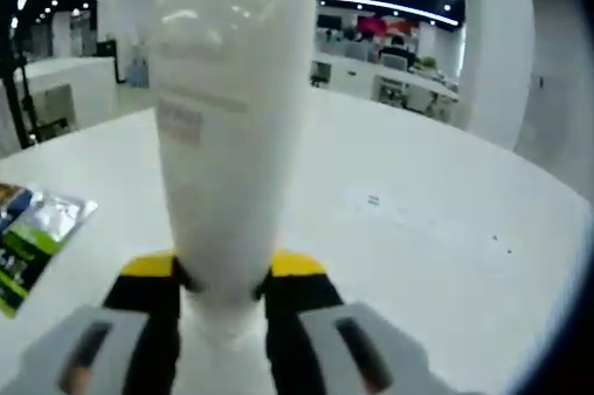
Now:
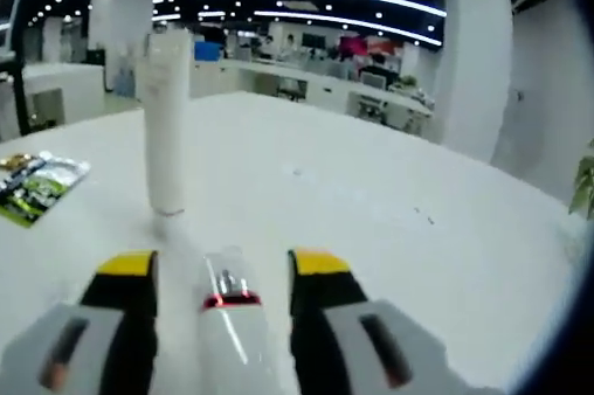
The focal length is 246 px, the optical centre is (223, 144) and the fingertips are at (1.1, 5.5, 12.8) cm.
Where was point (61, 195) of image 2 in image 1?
[52, 255]
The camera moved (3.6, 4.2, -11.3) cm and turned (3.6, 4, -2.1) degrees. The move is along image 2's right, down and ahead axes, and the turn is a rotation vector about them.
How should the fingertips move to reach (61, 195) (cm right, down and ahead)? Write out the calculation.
Same point in image 1: (52, 255)
Lens distortion: too large to triangulate
Estimated depth: about 25.7 cm
Right of the camera: about -20.6 cm
Down from the camera: about 6.5 cm
Offset = (right, down, depth) - fingertips = (-20.6, 6.5, 25.7) - (1.1, 5.5, 12.8) = (-21.7, 1.0, 12.9) cm
Would the fingertips close on that exact spot? no
